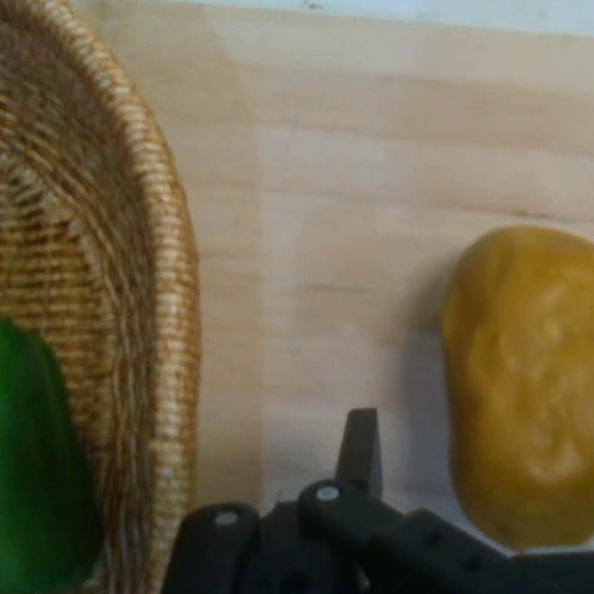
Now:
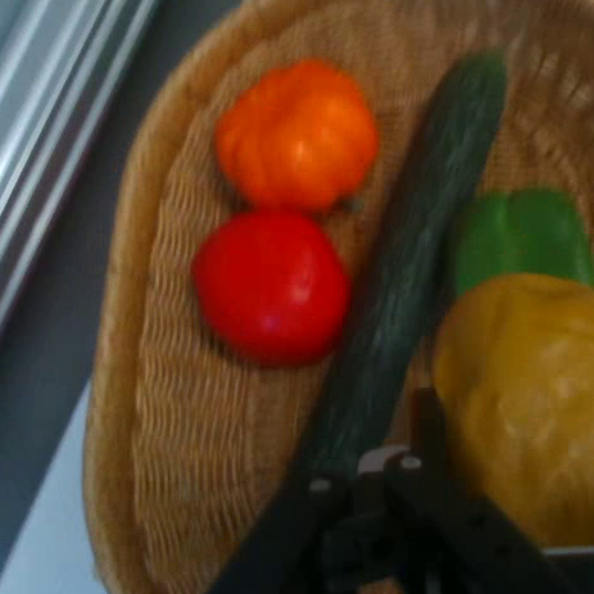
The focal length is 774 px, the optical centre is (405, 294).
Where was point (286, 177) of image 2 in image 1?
out of view
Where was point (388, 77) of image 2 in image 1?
out of view
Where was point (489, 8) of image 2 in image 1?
out of view
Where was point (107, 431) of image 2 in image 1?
out of view
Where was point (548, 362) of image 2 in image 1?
out of view
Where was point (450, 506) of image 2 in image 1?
on the gripper
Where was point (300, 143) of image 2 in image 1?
out of view
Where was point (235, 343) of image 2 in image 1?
out of view
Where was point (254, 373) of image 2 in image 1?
out of view
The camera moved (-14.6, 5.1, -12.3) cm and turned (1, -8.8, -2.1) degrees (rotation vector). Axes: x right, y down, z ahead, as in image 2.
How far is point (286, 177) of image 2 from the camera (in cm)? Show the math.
Same point in image 1: out of view, so can't triangulate
Depth ≈ 37.0 cm
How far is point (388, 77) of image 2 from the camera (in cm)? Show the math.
Same point in image 1: out of view, so can't triangulate
Depth ≈ 41.8 cm
